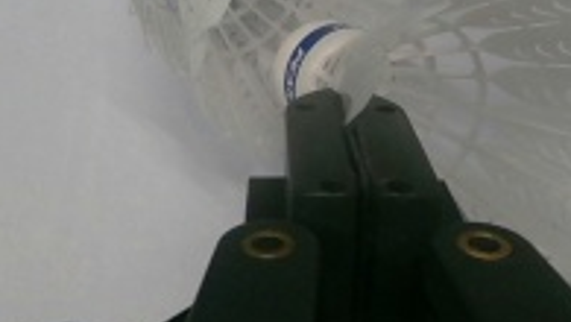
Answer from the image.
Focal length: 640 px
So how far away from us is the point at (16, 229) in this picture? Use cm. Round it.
Around 19 cm
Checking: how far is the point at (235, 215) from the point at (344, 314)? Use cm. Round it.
Around 9 cm
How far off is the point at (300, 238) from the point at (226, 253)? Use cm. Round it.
Around 1 cm
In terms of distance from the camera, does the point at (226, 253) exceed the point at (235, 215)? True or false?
False
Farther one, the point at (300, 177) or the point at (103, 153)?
The point at (103, 153)
